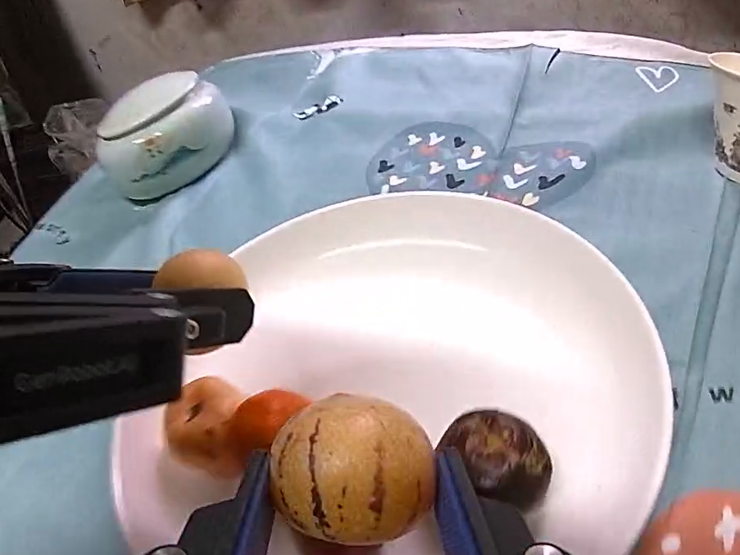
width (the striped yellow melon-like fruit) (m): 0.036
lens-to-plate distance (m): 0.261
